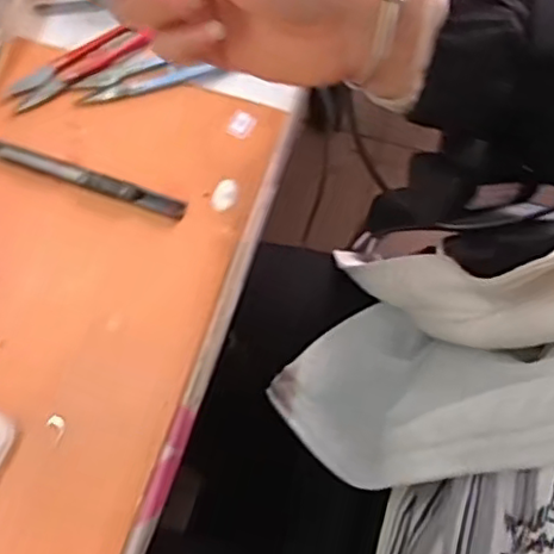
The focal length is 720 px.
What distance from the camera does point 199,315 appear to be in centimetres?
41.8

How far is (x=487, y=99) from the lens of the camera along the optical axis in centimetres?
31.8

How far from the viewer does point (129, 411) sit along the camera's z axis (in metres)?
0.405

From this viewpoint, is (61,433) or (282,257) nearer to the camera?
(61,433)

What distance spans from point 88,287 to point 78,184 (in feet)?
0.213

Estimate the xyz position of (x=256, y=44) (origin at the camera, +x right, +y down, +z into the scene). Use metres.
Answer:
(-0.009, -0.100, 0.309)

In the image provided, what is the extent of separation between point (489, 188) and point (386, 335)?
158mm

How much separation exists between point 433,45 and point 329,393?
25.6 centimetres

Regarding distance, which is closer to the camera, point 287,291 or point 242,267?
point 242,267

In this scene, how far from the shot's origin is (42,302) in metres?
0.423

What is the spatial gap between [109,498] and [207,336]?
0.322 feet

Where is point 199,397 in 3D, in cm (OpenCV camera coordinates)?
(-4.3, 6.7, 41.2)

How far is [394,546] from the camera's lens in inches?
15.57

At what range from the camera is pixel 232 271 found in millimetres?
424

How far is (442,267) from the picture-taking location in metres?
0.399

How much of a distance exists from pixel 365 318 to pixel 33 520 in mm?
230

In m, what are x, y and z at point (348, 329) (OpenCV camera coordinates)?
(0.049, 0.035, 0.492)

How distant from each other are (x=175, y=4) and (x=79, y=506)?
259 mm

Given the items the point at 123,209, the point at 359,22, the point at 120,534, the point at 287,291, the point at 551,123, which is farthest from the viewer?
the point at 287,291

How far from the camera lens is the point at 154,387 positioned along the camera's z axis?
408 millimetres

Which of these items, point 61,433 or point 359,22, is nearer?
point 359,22

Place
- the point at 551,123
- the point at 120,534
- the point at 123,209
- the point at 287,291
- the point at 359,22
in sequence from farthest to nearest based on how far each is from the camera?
the point at 287,291, the point at 123,209, the point at 120,534, the point at 551,123, the point at 359,22

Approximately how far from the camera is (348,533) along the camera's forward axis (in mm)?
565
